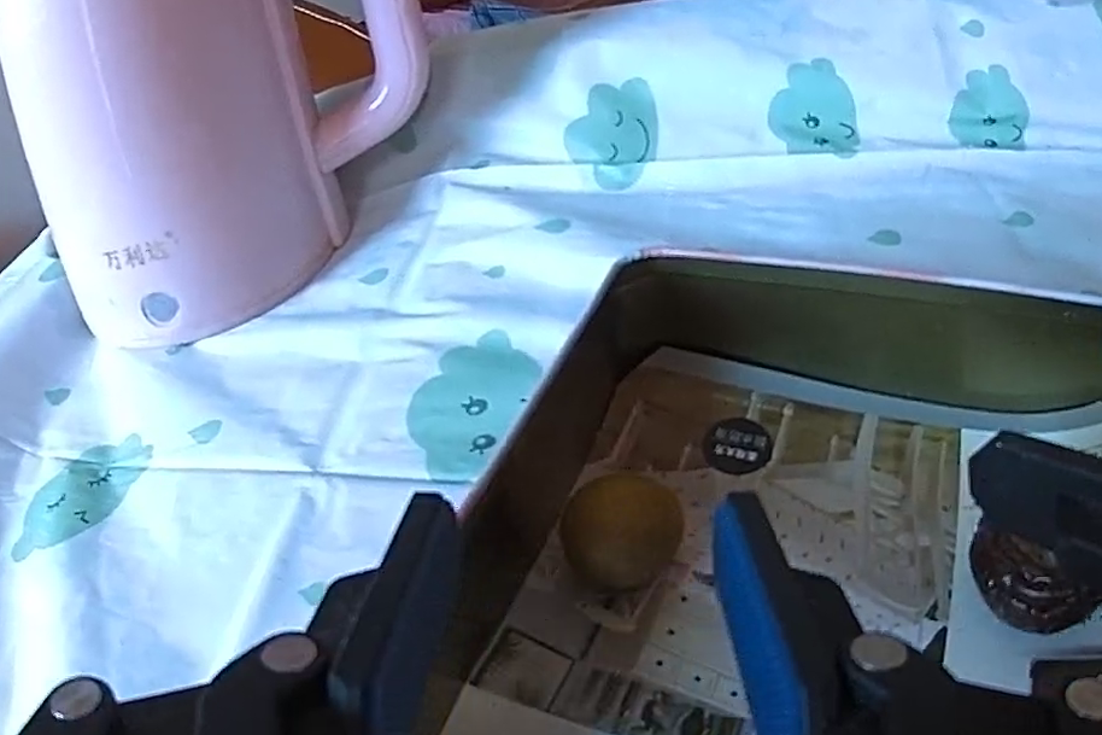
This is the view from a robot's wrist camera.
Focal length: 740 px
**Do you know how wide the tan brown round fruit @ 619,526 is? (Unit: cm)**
2.8 centimeters

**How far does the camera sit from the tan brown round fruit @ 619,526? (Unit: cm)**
16.1 centimeters

